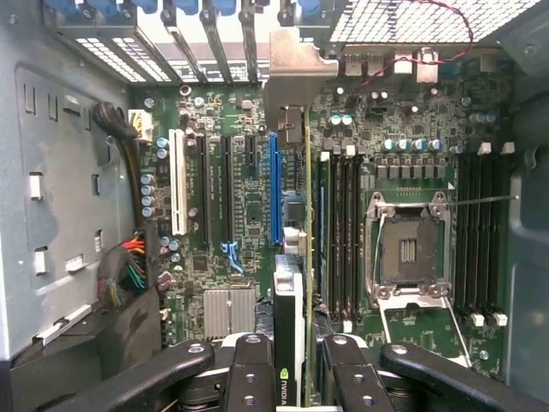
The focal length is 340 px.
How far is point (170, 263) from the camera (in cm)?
29.3
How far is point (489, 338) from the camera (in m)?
0.31
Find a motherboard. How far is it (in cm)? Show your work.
Position in the image: (401, 146)
Opposite edges: (155, 220), (505, 216)
Size in pixels = √((505 − 155)² + (220 − 216)²) = 350 px
Physical size ≈ 30.8 cm
Depth = focal length × physical size / size in pixels = 340 × 30.8 / 350 = 29.9 cm
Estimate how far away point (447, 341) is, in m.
0.31
